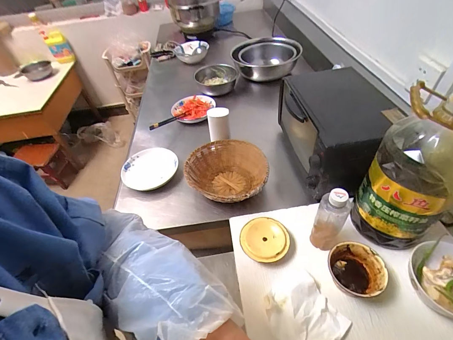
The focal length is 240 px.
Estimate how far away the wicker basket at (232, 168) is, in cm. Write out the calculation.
Edges: (183, 170), (269, 170)
Actual span ≈ 25.6 cm
Span in pixels = 269 - 183 = 86 px
Depth = focal length × actual span / span in pixels = 240 × 25.6 / 86 = 71.4 cm
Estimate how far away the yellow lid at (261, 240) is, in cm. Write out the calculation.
Edges: (239, 240), (289, 240)
Actual span ≈ 11.9 cm
Span in pixels = 289 - 239 = 50 px
Depth = focal length × actual span / span in pixels = 240 × 11.9 / 50 = 57.1 cm
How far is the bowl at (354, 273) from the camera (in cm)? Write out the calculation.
Edges: (328, 270), (387, 270)
Actual span ≈ 12.1 cm
Span in pixels = 387 - 328 = 59 px
Depth = focal length × actual span / span in pixels = 240 × 12.1 / 59 = 49.2 cm
